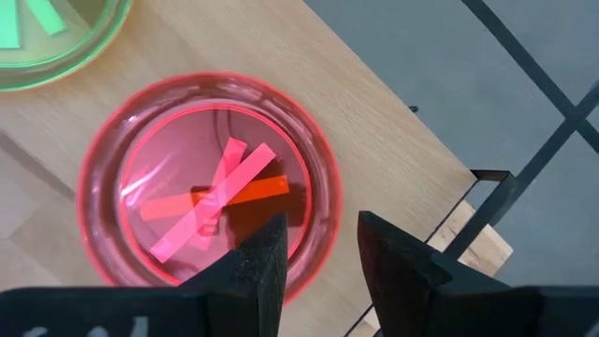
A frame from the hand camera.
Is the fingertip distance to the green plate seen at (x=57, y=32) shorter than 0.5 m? yes
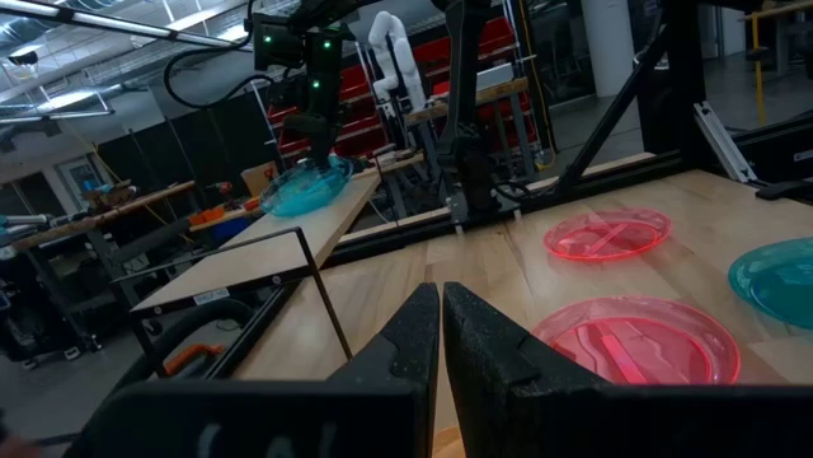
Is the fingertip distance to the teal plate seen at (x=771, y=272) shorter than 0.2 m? no
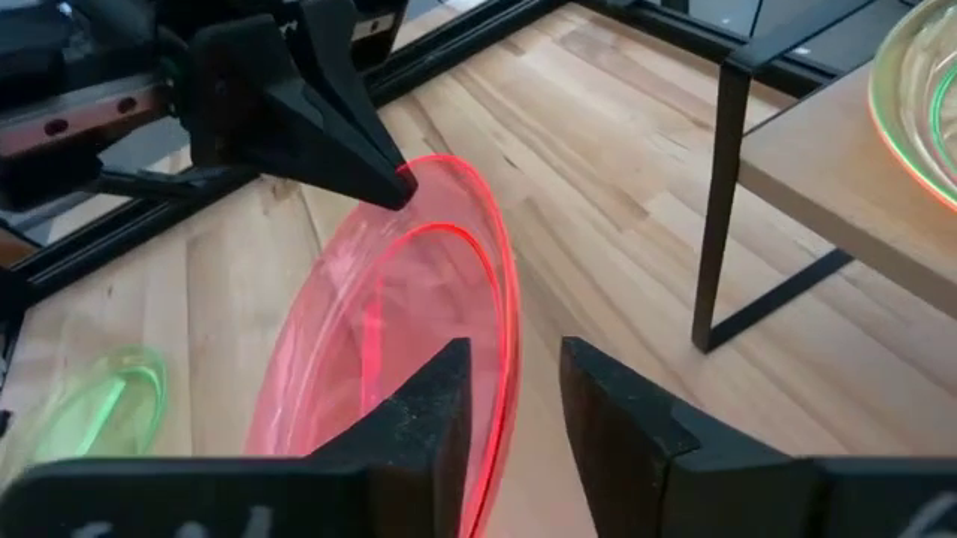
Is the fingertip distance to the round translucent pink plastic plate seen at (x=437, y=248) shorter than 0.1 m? yes
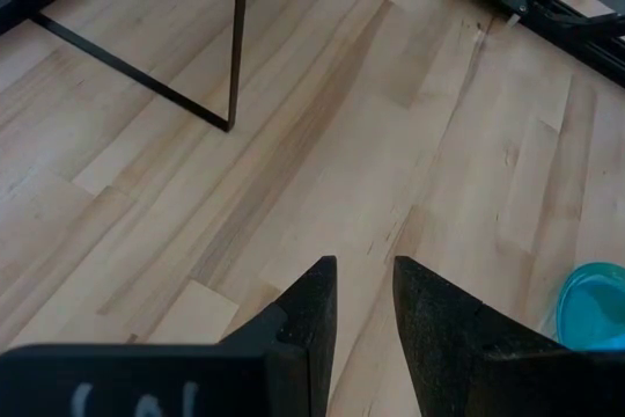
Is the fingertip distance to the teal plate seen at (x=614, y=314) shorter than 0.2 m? no
